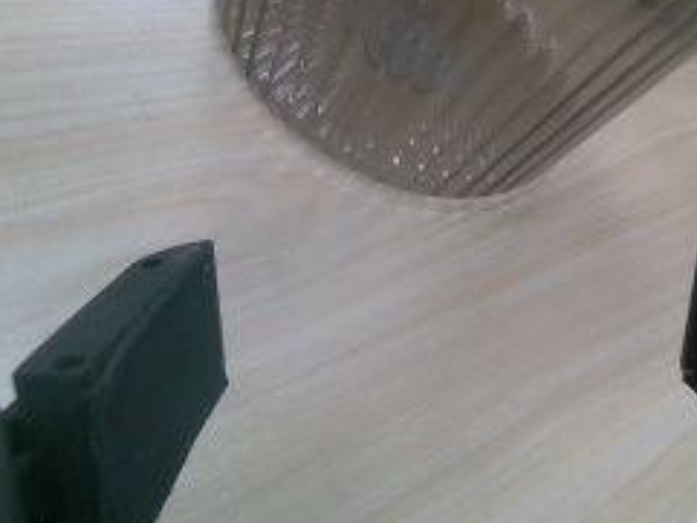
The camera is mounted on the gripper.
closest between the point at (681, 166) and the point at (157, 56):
the point at (157, 56)
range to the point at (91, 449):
7 centimetres
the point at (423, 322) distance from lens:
22 centimetres
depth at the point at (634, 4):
15 centimetres
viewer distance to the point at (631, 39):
17 centimetres
